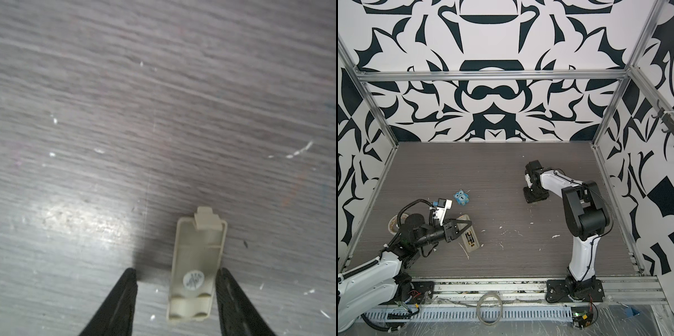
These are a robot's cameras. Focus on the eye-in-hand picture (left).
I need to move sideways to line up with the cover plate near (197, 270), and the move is 1.1 centimeters to the right.
